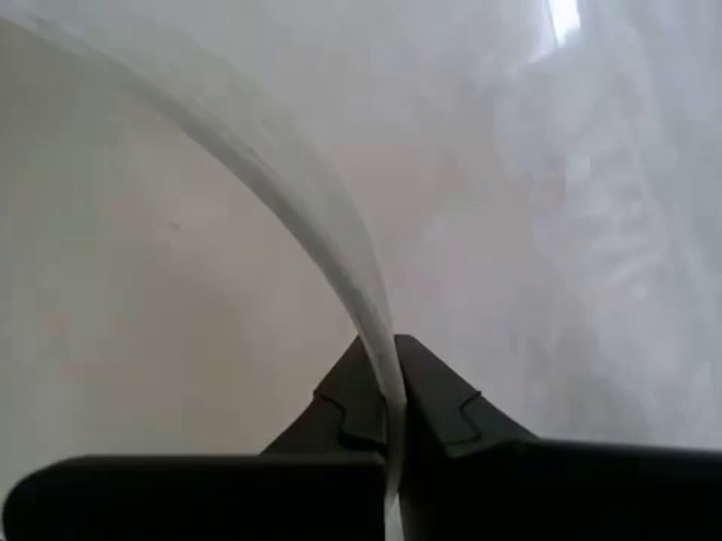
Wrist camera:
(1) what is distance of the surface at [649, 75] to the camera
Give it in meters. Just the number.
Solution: 0.197
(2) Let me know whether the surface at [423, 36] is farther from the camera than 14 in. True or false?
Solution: false
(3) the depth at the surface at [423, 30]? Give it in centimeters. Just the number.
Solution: 20.7
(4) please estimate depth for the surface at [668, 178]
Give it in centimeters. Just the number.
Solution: 20.6
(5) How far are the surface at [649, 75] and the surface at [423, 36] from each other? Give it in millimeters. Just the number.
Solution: 91
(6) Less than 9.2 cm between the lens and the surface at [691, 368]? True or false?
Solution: false
